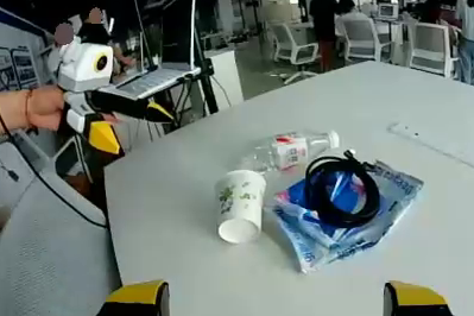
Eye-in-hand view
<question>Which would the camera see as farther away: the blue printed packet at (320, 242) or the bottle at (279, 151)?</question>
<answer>The bottle.</answer>
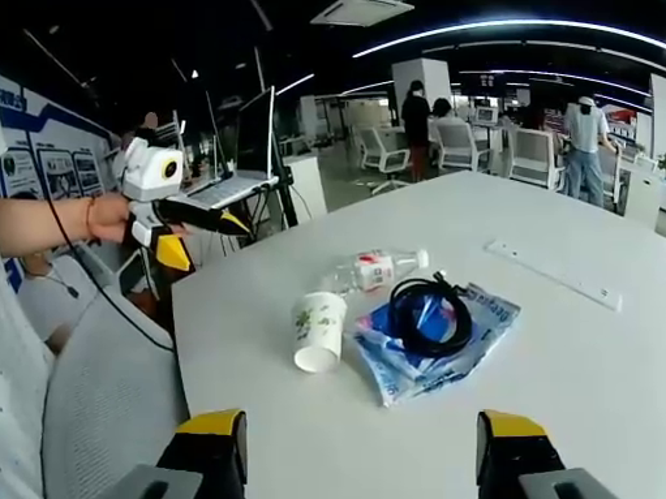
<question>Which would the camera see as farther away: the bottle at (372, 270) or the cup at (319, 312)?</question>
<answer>The bottle.</answer>
